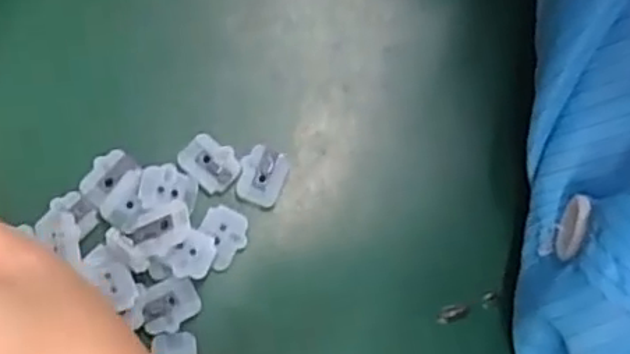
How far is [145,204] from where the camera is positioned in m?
0.269

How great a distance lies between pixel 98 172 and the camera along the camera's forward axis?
0.904 ft

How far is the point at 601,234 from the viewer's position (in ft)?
0.708

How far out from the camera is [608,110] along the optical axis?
0.248 meters

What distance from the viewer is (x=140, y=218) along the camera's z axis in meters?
0.268

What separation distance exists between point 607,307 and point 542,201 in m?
0.054

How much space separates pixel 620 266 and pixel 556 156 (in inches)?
2.22

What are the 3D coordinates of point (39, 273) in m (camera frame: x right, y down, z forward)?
(-0.072, 0.025, 0.193)

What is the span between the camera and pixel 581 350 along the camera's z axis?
224 millimetres

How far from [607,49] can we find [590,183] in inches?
1.61

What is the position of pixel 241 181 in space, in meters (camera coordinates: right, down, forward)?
(-0.028, 0.002, 0.282)

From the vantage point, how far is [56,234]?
10.18 inches

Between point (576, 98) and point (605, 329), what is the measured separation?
0.074 meters

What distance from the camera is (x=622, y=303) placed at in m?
0.211

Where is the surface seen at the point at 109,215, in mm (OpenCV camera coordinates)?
(-74, 14, 269)

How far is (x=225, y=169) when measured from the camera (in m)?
0.281

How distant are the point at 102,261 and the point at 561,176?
0.153 meters
